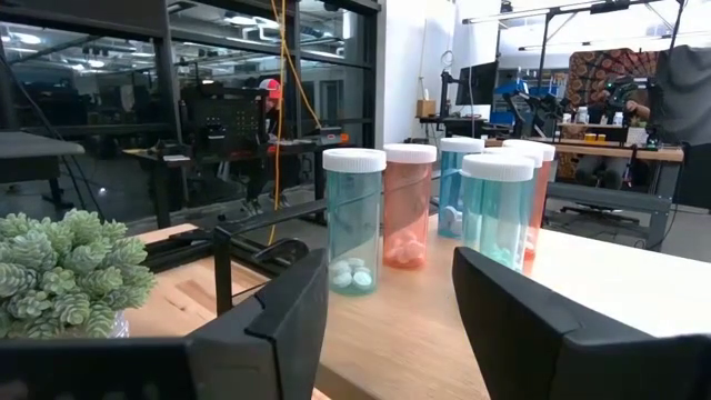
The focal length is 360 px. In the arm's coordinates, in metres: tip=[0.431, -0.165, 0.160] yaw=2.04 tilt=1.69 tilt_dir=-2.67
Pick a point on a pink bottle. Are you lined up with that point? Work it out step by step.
Pink bottle: at (411, 157)
Where the gripper would land if lowered vertically: (394, 360)
Offset right in the image ≈ 0.012 m
Offset up in the image ≈ 0.069 m
Image right, in the arm's axes = (cos(yaw), sin(yaw)) = (cos(2.04), sin(2.04)) = (-0.452, 0.892)
Image up, in the arm's axes = (-sin(yaw), cos(yaw)) = (-0.892, -0.452)
Move = offset right * image right + offset up * image up = 0.012 * (-0.452, 0.892) + 0.069 * (-0.892, -0.452) = (-0.067, -0.020) m
Goal = tip + move = (0.431, -0.165) + (-0.067, -0.020) = (0.364, -0.185) m
Distance to move = sqrt((-0.067)^2 + (-0.020)^2) = 0.070 m
Lined up (within 0.02 m)? 0.070 >= 0.02, so no
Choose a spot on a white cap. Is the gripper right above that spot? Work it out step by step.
White cap: at (344, 160)
Where the gripper would land if lowered vertically: (394, 360)
Offset right in the image ≈ -0.019 m
Offset up in the image ≈ 0.044 m
Image right, in the arm's axes = (cos(yaw), sin(yaw)) = (cos(2.04), sin(2.04)) = (-0.452, 0.892)
Image up, in the arm's axes = (-sin(yaw), cos(yaw)) = (-0.892, -0.452)
Move = offset right * image right + offset up * image up = -0.019 * (-0.452, 0.892) + 0.044 * (-0.892, -0.452) = (-0.031, -0.037) m
Goal = tip + move = (0.431, -0.165) + (-0.031, -0.037) = (0.400, -0.202) m
Distance to move = sqrt((-0.031)^2 + (-0.037)^2) = 0.048 m
Lined up (within 0.02 m)? 0.048 >= 0.02, so no
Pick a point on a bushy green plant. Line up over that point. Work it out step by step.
Bushy green plant: at (74, 278)
Where the gripper would land if lowered vertically: (394, 360)
Offset right in the image ≈ -0.218 m
Offset up in the image ≈ 0.133 m
Image right, in the arm's axes = (cos(yaw), sin(yaw)) = (cos(2.04), sin(2.04)) = (-0.452, 0.892)
Image up, in the arm's axes = (-sin(yaw), cos(yaw)) = (-0.892, -0.452)
Move = offset right * image right + offset up * image up = -0.218 * (-0.452, 0.892) + 0.133 * (-0.892, -0.452) = (-0.020, -0.255) m
Goal = tip + move = (0.431, -0.165) + (-0.020, -0.255) = (0.411, -0.420) m
Distance to move = sqrt((-0.020)^2 + (-0.255)^2) = 0.256 m
Lined up before the move (within 0.02 m)? 0.256 >= 0.02, so no
